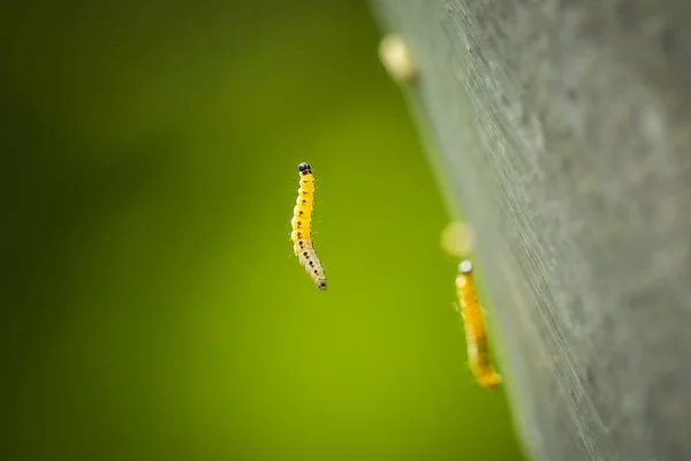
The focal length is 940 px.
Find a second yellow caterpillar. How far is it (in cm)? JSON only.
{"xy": [475, 329], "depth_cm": 12.5}
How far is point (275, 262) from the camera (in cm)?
18.4
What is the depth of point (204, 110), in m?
0.19
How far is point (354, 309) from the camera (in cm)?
18.5
